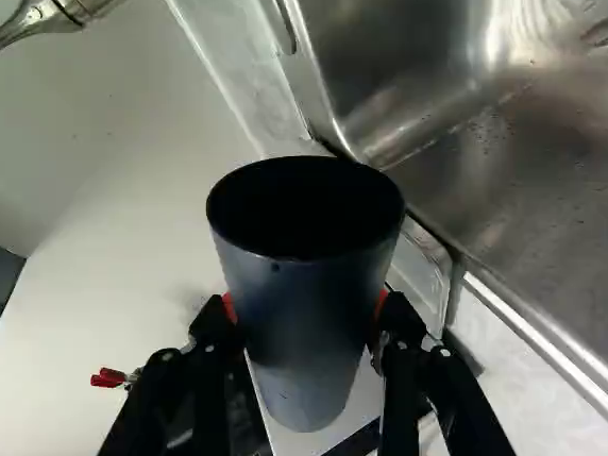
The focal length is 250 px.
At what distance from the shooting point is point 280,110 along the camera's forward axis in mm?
419

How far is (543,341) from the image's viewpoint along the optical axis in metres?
0.19

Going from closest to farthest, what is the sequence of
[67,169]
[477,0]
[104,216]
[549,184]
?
[549,184]
[477,0]
[67,169]
[104,216]

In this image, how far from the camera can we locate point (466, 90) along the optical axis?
0.31 meters

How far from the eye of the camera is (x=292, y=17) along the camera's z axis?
0.844 ft

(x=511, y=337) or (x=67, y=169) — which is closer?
(x=511, y=337)

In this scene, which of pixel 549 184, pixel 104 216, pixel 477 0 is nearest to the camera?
pixel 549 184

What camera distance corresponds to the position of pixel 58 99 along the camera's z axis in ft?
1.07

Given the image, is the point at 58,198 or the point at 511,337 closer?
the point at 511,337

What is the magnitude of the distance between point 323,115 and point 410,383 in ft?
1.05

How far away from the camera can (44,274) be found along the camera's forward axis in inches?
17.56

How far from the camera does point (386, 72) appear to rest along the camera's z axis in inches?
12.00

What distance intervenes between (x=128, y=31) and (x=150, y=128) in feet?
0.38

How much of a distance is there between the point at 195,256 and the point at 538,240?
0.56 metres

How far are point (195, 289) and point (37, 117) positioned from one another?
0.42m

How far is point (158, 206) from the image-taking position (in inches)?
18.18

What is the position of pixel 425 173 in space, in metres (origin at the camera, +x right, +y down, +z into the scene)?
(0.135, -0.060, 0.285)

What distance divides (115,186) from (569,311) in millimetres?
562

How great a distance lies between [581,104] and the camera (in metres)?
0.24

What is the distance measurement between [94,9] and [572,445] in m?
0.60

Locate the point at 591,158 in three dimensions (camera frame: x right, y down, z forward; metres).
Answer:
(0.251, -0.060, 0.217)

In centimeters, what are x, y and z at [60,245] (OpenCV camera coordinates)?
(-41.8, 3.0, 42.8)

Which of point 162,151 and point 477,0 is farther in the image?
point 162,151
